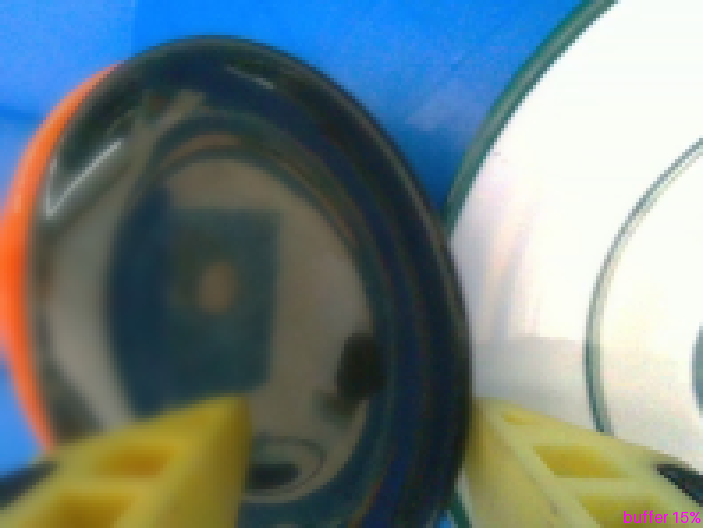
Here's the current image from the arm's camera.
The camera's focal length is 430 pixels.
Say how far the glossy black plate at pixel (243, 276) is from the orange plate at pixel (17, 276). Approximately 90 mm.
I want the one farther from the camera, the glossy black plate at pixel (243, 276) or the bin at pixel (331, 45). The bin.
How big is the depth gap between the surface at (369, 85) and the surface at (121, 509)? Approximately 78 mm.
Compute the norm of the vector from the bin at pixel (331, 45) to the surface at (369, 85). Approximately 20 mm.
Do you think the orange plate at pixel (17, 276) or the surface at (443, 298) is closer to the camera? The surface at (443, 298).
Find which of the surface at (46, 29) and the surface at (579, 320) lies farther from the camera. The surface at (46, 29).
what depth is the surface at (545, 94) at Approximately 86 mm.
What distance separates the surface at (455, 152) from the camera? Approximately 126 mm.
